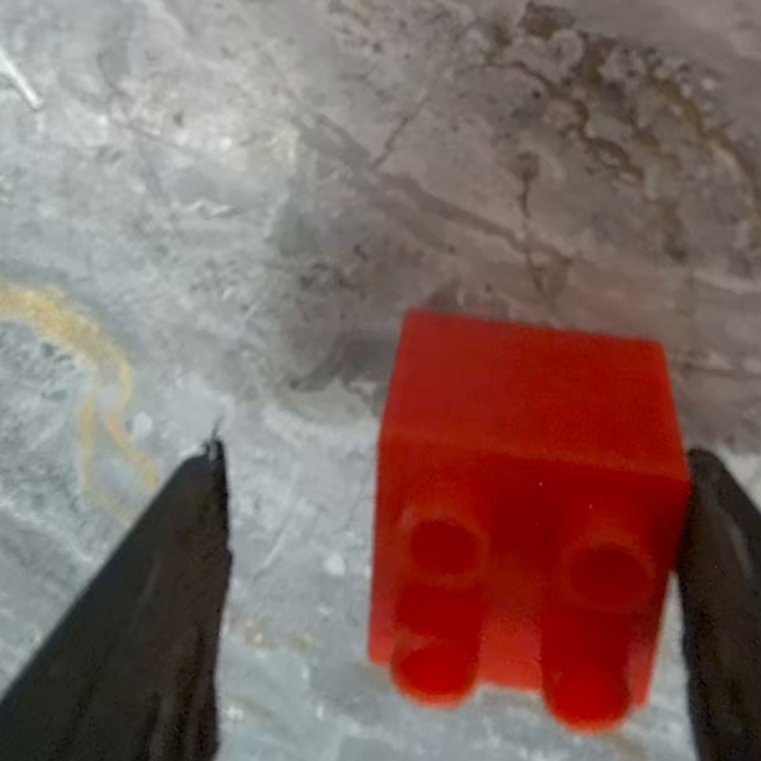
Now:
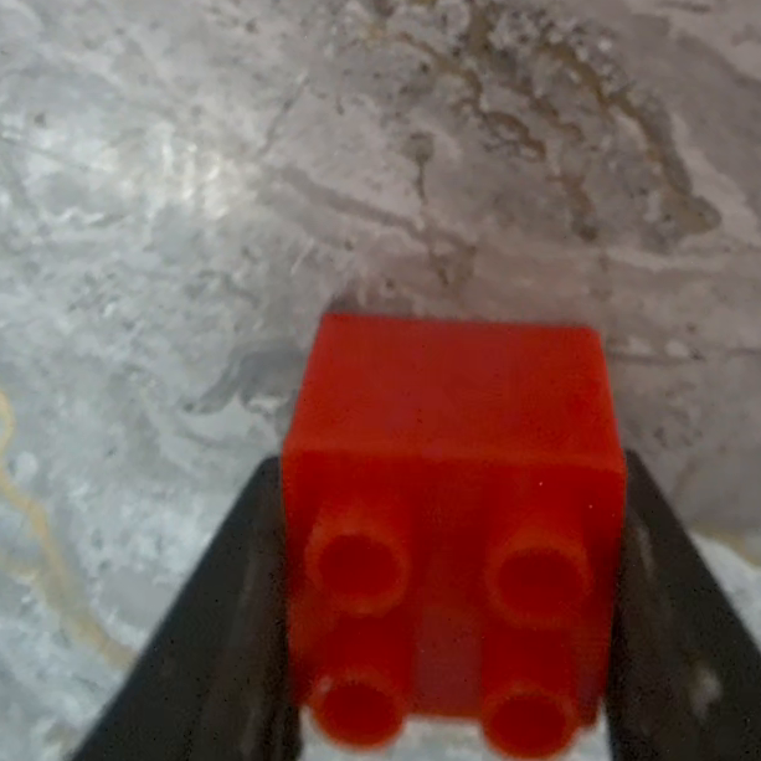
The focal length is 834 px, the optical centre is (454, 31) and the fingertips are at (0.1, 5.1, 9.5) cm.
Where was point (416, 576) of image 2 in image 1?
[494, 559]
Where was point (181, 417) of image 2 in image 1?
[286, 393]
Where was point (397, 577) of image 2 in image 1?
[478, 559]
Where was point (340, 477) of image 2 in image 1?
[428, 464]
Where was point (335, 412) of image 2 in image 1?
[426, 403]
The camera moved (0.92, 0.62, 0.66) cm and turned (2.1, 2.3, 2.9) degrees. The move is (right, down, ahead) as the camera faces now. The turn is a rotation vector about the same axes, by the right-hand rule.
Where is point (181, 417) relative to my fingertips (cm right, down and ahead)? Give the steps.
Match in image 1: (286, 393)
Lens distortion: small
Without the rotation = (286, 393) rotated by (-2.1, -2.3, -2.9) degrees = (268, 442)
Shift in x = 268 - 181 = 87 px
Pixels from centre = 268 - 454 = -186 px
Depth = (focal length * move right - pixels from centre * move ahead) / shift = (834 * 0.92 - (-186) * 0.66) / 87 = (767.28 - (-122.76)) / 87 = 890.04 / 87 = 10.2 cm
Right of the camera: about -3.3 cm
Down from the camera: about 4.4 cm
Offset = (right, down, depth) - fingertips = (-3.3, 4.4, 10.2) - (0.1, 5.1, 9.5) = (-3.4, -0.7, 0.7) cm
If I closed now, would that point be between the fingertips? maybe
